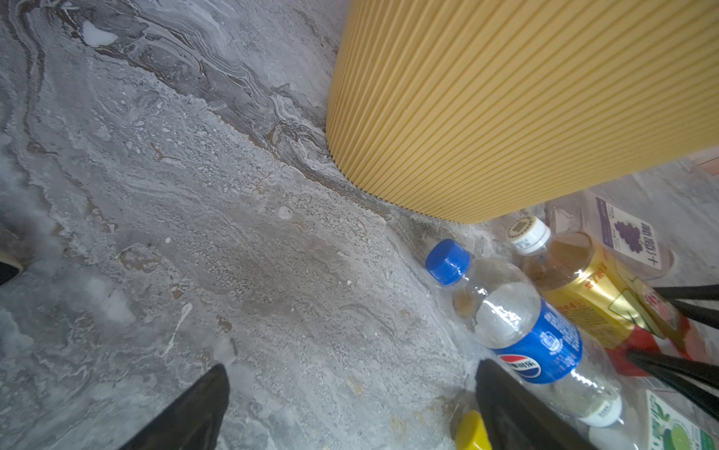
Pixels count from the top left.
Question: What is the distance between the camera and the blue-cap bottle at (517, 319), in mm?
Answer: Relative to the camera, the blue-cap bottle at (517, 319) sits at a depth of 173 millimetres.

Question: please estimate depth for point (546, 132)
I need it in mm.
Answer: Seen from the camera, point (546, 132) lies at a depth of 119 millimetres.

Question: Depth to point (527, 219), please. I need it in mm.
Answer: The depth of point (527, 219) is 221 millimetres.

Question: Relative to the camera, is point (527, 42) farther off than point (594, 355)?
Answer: No

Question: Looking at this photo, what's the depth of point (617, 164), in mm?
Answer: The depth at point (617, 164) is 130 millimetres.

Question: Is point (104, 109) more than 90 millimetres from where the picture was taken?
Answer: Yes

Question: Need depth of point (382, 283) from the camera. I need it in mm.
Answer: Point (382, 283) has a depth from the camera of 207 millimetres.

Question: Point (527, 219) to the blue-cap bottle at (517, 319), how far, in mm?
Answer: Point (527, 219) and the blue-cap bottle at (517, 319) are 91 millimetres apart.

